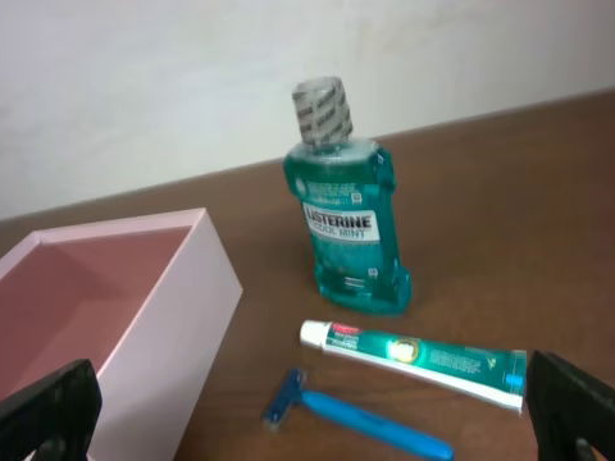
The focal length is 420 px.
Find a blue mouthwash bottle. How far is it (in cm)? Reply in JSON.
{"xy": [340, 173], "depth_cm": 25.2}
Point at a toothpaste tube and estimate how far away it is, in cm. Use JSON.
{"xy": [482, 372], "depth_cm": 24.5}
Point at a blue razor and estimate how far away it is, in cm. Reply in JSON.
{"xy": [340, 411], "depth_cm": 25.5}
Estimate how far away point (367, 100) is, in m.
0.571
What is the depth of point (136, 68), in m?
0.576
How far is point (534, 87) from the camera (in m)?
0.536
